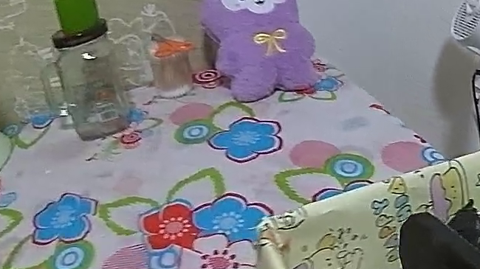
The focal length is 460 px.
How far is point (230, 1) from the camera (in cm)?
56.5
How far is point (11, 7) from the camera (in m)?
0.53
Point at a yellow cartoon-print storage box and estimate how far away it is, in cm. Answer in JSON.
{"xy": [328, 250], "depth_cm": 26.8}
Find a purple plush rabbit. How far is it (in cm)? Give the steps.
Position in the image: (250, 7)
Edges: (216, 39), (297, 13)
Span in pixels = √((297 − 216)² + (39 − 13)²) = 85 px
Actual span ≈ 11.4 cm
Depth = focal length × actual span ÷ span in pixels = 460 × 11.4 ÷ 85 = 61.7 cm
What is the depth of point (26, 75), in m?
0.59
